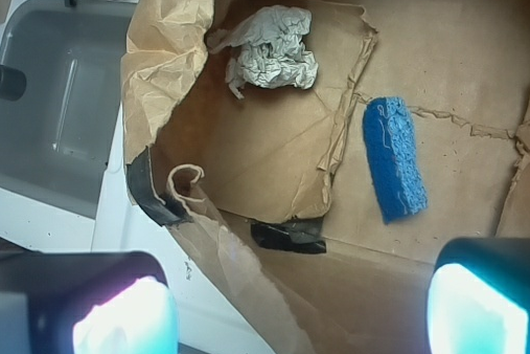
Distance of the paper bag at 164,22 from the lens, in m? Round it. 0.14 metres.
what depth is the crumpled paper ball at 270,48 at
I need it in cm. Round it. 21 centimetres.
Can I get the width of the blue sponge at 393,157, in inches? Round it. 1 inch.
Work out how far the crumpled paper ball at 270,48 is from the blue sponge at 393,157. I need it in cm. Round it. 10 centimetres.
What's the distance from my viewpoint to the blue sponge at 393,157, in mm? 190 millimetres.
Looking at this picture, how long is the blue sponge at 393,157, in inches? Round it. 3 inches.
